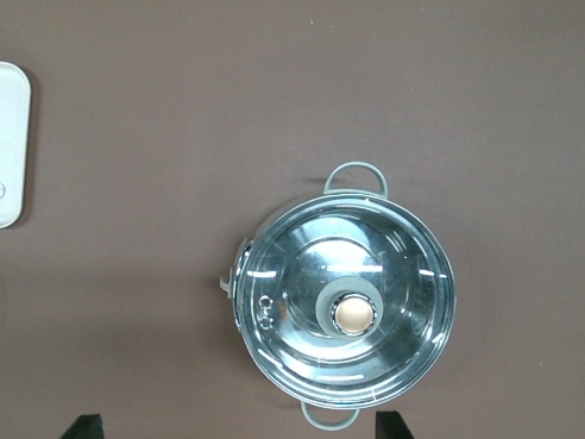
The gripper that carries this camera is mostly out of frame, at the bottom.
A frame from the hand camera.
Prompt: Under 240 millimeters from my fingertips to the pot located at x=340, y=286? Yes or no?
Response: No.

